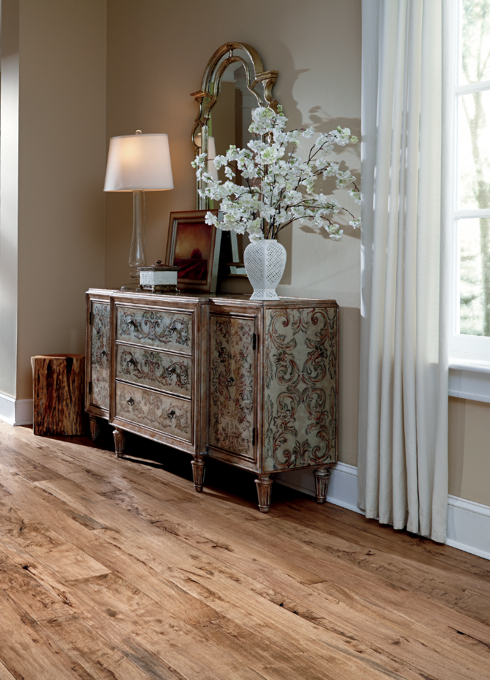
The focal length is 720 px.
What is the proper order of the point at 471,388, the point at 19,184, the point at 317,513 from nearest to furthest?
the point at 471,388 → the point at 317,513 → the point at 19,184

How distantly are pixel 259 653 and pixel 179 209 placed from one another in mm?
2778

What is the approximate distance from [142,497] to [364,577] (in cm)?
116

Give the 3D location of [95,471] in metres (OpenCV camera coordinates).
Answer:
(-0.72, 0.63, 3.46)

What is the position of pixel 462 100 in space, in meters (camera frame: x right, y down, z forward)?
(0.77, -0.85, 2.58)

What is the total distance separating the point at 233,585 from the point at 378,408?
903mm

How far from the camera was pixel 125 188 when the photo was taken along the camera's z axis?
3811 mm

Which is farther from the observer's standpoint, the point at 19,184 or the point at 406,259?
the point at 19,184

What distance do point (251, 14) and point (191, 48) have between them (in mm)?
573

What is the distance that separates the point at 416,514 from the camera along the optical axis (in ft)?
8.45

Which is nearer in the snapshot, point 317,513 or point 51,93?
point 317,513

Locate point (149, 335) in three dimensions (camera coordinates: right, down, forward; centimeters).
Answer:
(-44, -2, 333)

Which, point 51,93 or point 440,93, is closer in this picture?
point 440,93

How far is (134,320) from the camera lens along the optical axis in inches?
136

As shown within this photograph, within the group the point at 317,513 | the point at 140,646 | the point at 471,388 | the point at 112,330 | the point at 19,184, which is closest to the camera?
the point at 140,646

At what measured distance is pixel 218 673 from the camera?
5.47ft

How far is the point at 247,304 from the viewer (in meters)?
2.80

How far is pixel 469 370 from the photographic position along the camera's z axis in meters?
2.44

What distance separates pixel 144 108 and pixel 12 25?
39.1 inches

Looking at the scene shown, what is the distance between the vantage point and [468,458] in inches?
97.9

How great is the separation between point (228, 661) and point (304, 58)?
8.01ft

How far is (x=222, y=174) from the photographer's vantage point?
12.0ft

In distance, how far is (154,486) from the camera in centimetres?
322
